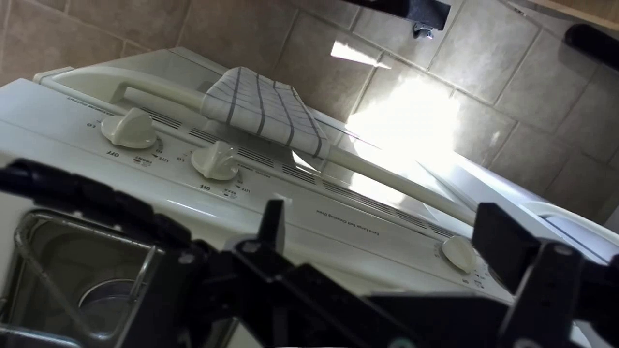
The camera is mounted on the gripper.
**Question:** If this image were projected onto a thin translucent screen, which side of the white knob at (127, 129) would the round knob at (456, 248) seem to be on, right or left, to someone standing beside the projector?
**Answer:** right

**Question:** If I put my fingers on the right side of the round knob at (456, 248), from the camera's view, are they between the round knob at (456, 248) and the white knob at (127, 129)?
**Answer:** no

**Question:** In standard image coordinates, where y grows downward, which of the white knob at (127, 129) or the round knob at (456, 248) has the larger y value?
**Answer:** the round knob

